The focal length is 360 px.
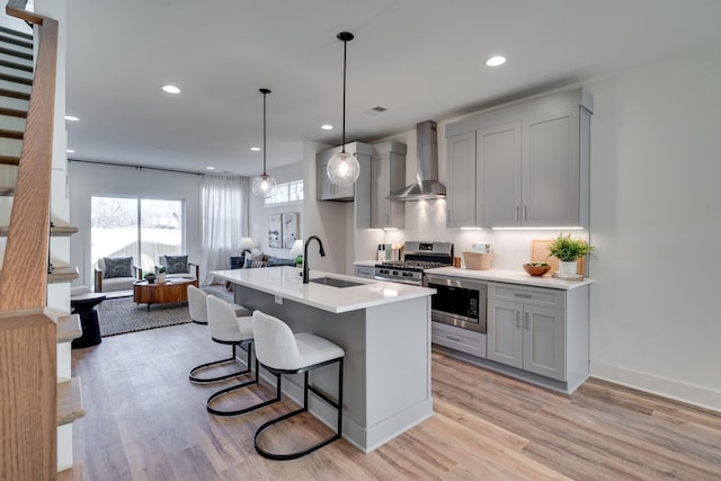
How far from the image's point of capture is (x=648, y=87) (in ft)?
9.88

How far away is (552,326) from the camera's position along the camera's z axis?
303 cm

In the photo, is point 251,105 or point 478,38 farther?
point 251,105

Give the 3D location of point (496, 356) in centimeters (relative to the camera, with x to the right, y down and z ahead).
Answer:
(130, 111, 341)

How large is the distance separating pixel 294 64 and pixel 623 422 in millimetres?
3744

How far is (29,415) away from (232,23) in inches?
103

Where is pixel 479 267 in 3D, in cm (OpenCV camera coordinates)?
(129, 29, 387)

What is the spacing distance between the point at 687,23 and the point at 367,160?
3.41 m

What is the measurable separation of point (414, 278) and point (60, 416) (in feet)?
10.8

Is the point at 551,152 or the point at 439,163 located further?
the point at 439,163

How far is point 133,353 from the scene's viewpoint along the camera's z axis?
3965mm

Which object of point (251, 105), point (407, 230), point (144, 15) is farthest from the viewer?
point (407, 230)

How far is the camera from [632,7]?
2.24 metres

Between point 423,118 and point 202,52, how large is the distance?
8.57 feet

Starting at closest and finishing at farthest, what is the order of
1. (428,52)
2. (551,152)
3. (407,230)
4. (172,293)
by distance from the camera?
1. (428,52)
2. (551,152)
3. (407,230)
4. (172,293)

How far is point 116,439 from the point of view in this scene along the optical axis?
234 cm

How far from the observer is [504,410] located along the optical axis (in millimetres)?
2719

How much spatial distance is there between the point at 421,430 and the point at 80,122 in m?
5.47

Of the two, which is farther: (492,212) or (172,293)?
(172,293)

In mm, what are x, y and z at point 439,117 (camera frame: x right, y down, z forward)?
(985, -1523, 4410)

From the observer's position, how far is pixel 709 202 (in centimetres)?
274

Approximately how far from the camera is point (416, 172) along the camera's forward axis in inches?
192

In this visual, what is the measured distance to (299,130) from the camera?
5004 mm
